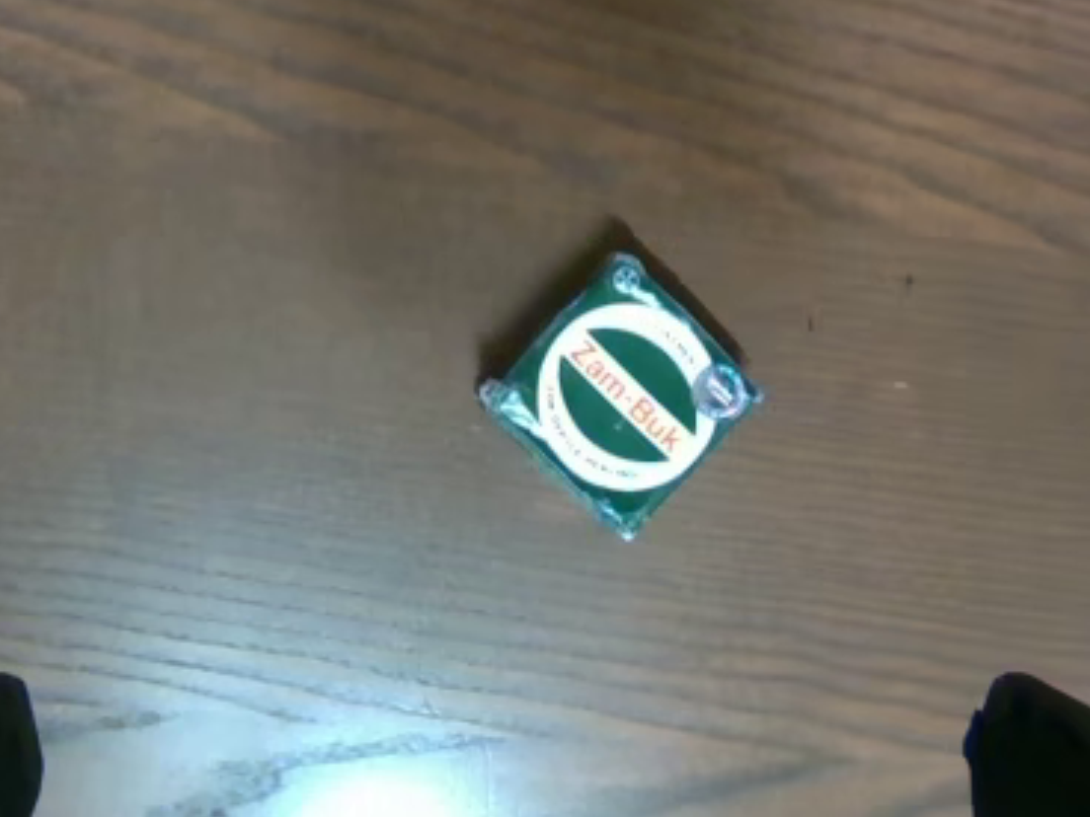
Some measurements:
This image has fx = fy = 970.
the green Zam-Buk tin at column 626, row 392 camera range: 29 centimeters
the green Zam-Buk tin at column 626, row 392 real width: 6 centimeters
